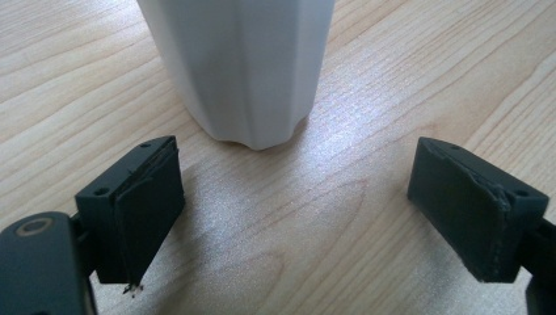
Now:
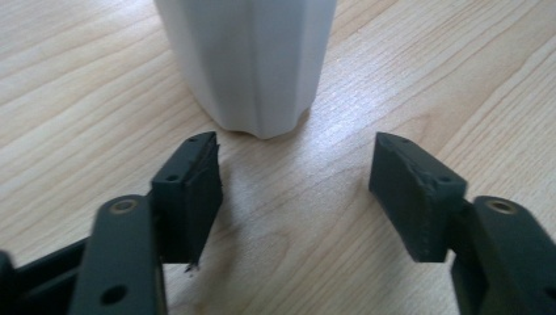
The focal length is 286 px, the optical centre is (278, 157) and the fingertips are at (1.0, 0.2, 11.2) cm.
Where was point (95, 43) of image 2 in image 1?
[82, 49]
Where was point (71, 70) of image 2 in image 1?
[55, 76]
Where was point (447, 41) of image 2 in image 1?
[452, 47]
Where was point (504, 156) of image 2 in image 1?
[518, 169]
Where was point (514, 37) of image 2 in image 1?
[523, 43]
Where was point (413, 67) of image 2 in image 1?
[417, 74]
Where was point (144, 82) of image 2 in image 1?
[133, 88]
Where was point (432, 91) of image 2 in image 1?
[437, 99]
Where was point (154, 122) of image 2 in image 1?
[140, 132]
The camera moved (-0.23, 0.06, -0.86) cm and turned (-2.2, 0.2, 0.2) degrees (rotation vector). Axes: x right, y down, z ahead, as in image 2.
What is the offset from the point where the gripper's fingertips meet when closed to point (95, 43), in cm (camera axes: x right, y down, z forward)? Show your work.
In image 1: (82, 49)
Lens distortion: small
Corrected for the turn = (82, 49) rotated by (2.2, -0.2, -0.2) degrees = (77, 37)
Shift in x = 77 - 95 = -18 px
Pixels from centre = 77 - 278 = -201 px
Depth = (focal length * move right - pixels from centre * move ahead) / shift = (286 * (-0.23) - (-201) * (-0.86)) / (-18) = (-65.78 - 172.86) / (-18) = -238.64 / (-18) = 13.3 cm
Right of the camera = (x - centre x) * depth / focal length = (95 - 278) * 13.3 / 286 = -8.5 cm
Down from the camera = (y - centre y) * depth / focal length = (43 - 157) * 13.3 / 286 = -5.3 cm
From the fingertips = (right, down, depth) - fingertips = (-8.5, -5.3, 13.3) - (1.0, 0.2, 11.2) = (-9.5, -5.5, 2.1) cm
Between the fingers? no
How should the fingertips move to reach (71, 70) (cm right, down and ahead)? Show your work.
In image 1: (55, 76)
Lens distortion: small
Corrected for the turn = (55, 76) rotated by (2.2, -0.2, -0.2) degrees = (50, 65)
Shift in x = 50 - 71 = -21 px
Pixels from centre = 50 - 278 = -228 px
Depth = (focal length * move right - pixels from centre * move ahead) / shift = (286 * (-0.23) - (-228) * (-0.86)) / (-21) = (-65.78 - 196.08) / (-21) = -261.86 / (-21) = 12.5 cm
Right of the camera: about -9.2 cm
Down from the camera: about -3.9 cm
From the fingertips = (right, down, depth) - fingertips = (-9.2, -3.9, 12.5) - (1.0, 0.2, 11.2) = (-10.2, -4.1, 1.3) cm
Between the fingers? no
